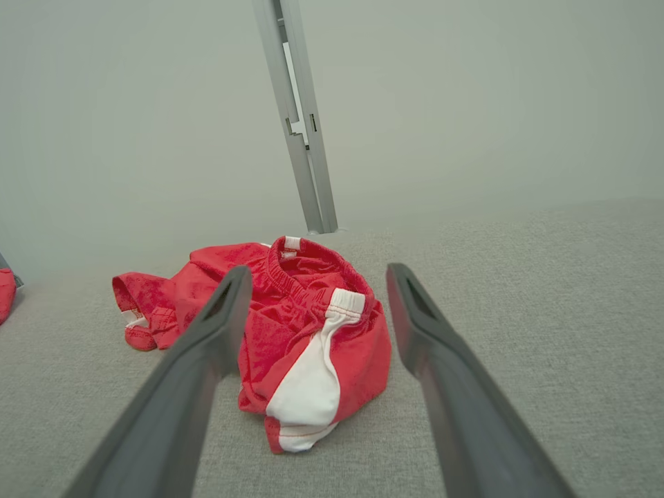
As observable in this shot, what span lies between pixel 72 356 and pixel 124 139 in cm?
60.7

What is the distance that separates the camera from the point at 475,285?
32.6cm

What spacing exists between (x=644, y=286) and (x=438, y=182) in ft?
1.56

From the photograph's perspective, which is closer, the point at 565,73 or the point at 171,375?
the point at 171,375

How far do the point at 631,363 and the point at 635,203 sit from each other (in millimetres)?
300

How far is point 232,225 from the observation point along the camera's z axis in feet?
2.77

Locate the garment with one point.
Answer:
(292,326)

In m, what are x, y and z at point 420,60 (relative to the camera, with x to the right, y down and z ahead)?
(0.161, -0.345, 0.632)

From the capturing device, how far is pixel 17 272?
993 mm

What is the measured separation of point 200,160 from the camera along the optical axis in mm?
772

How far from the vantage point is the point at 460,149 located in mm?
700

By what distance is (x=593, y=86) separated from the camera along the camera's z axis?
625 millimetres

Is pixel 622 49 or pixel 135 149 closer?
pixel 622 49

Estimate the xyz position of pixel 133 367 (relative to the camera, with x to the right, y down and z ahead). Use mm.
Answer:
(-182, 110, 301)

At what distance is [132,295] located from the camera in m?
0.32

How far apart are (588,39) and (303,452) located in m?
0.77

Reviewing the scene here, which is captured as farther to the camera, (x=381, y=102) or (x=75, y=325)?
(x=381, y=102)

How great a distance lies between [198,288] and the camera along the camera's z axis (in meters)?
0.32
